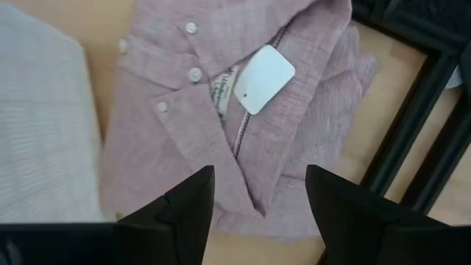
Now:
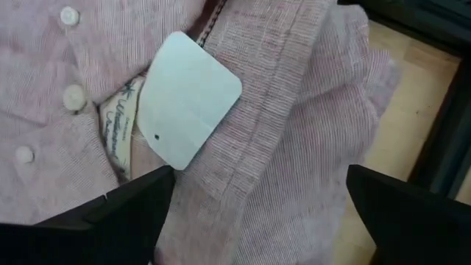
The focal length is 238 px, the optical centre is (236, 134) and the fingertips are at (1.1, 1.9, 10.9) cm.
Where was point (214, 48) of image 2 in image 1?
[282, 51]
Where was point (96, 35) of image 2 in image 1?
[209, 40]
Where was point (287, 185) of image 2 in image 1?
[311, 126]
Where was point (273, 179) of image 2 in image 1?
[305, 122]
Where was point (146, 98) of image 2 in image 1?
[242, 76]
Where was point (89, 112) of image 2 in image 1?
[204, 83]
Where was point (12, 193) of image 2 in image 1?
[154, 128]
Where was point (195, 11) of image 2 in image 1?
[273, 33]
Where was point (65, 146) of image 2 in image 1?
[189, 102]
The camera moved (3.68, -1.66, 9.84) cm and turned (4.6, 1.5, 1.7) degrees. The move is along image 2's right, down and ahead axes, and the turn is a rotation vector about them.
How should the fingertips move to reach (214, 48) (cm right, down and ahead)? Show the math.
In image 1: (282, 51)
Lens distortion: small
Without the rotation = (282, 51) rotated by (-4.6, -1.5, -1.7) degrees = (272, 71)
Parallax in x = 272 - 214 = 58 px
Pixels from centre = 272 - 236 = 36 px
Depth = (focal length × move right - pixels from centre × move ahead) / parallax = (238 × 3.68 - 36 × 9.84) / 58 = (875.84 - 354.24) / 58 = 521.6 / 58 = 9.0 cm
Right of the camera = (x - centre x) × depth / focal length = (214 - 236) × 9.0 / 238 = -0.8 cm
Down from the camera = (y - centre y) × depth / focal length = (48 - 134) × 9.0 / 238 = -3.3 cm
Offset = (right, down, depth) - fingertips = (-0.8, -3.3, 9.0) - (1.1, 1.9, 10.9) = (-1.9, -5.2, -1.9) cm
Between the fingers? no
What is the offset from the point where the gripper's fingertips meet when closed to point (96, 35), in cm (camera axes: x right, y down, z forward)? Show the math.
In image 1: (209, 40)
Lens distortion: small
Without the rotation = (209, 40) rotated by (-4.6, -1.5, -1.7) degrees = (201, 62)
Parallax in x = 201 - 96 = 105 px
Pixels from centre = 201 - 236 = -35 px
Depth = (focal length × move right - pixels from centre × move ahead) / parallax = (238 × 3.68 - (-35) × 9.84) / 105 = (875.84 - (-344.4)) / 105 = 1220.24 / 105 = 11.6 cm
Right of the camera = (x - centre x) × depth / focal length = (96 - 236) × 11.6 / 238 = -6.8 cm
Down from the camera = (y - centre y) × depth / focal length = (35 - 134) × 11.6 / 238 = -4.8 cm
Offset = (right, down, depth) - fingertips = (-6.8, -4.8, 11.6) - (1.1, 1.9, 10.9) = (-7.9, -6.7, 0.7) cm
Between the fingers? no
